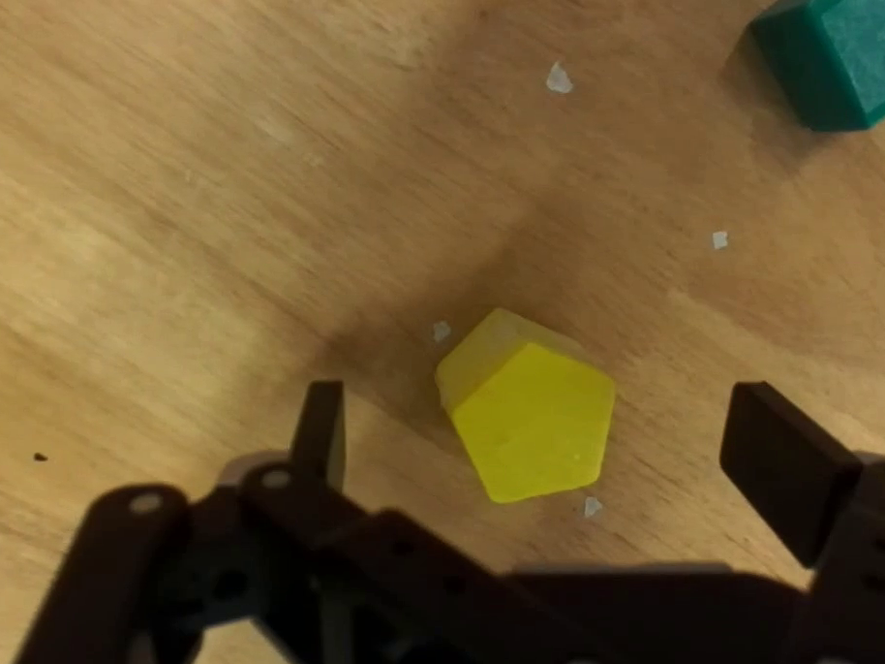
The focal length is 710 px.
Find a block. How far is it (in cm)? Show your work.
Location: (525, 391)
Edge pixels: (461, 438), (597, 369)
Size in pixels = sqrt((597 - 461)^2 + (438 - 369)^2) = 153 px
Real size: about 3.5 cm
Distance from the camera = focal length * real size / size in pixels = 710 * 3.5 / 153 = 16.2 cm
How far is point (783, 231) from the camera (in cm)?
19.6
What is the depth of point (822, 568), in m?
0.089
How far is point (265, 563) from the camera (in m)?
0.114
